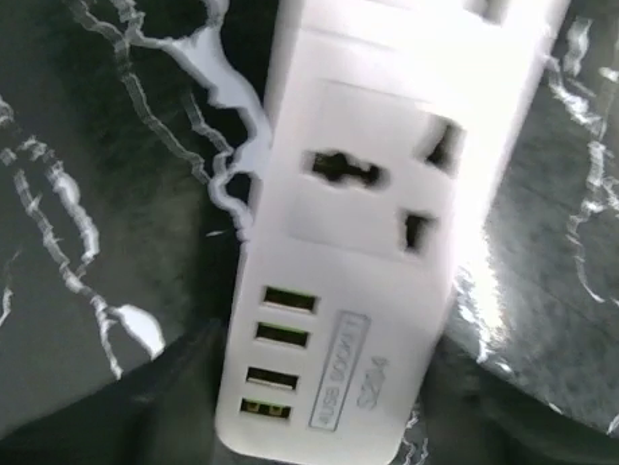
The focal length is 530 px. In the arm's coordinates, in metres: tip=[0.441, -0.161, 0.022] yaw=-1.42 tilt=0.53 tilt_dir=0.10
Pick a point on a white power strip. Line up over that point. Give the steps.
White power strip: pixel (398, 42)
Spot straight below the gripper: (323, 338)
Error right in the image ≈ 0.013 m
Error up in the image ≈ 0.076 m
Image right, in the arm's axes = (cos(yaw), sin(yaw)) = (cos(-1.42), sin(-1.42)) = (0.150, -0.989)
Image up, in the arm's axes = (-sin(yaw), cos(yaw)) = (0.989, 0.150)
Move = error right × image right + error up × image up = 0.013 × (0.150, -0.989) + 0.076 × (0.989, 0.150) = (0.077, -0.001) m
Target = tip + move = (0.441, -0.161) + (0.077, -0.001) = (0.518, -0.162) m
Distance to move = √(0.077² + (-0.001)²) = 0.077 m
Lined up already (within 0.02 m)? 0.077 ≥ 0.02, so no
